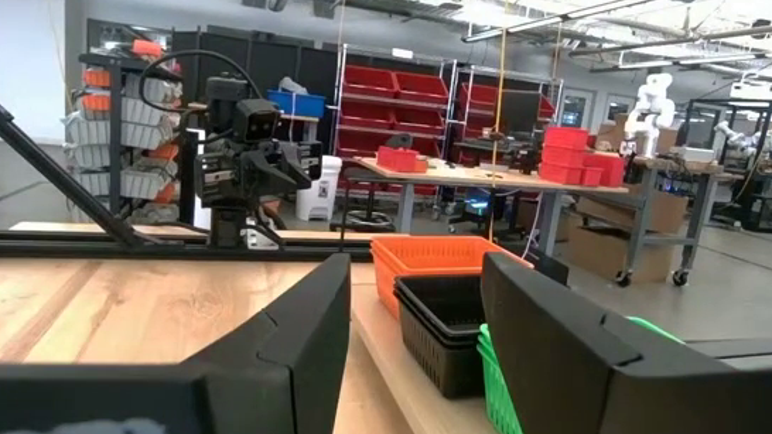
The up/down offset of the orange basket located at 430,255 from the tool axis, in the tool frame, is 0.208 m down.
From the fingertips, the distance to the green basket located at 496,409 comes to 0.262 m.
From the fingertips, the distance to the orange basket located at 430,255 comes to 0.449 m.
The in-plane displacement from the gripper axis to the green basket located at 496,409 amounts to 0.078 m right and 0.200 m down.
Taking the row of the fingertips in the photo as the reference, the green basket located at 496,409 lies below it.
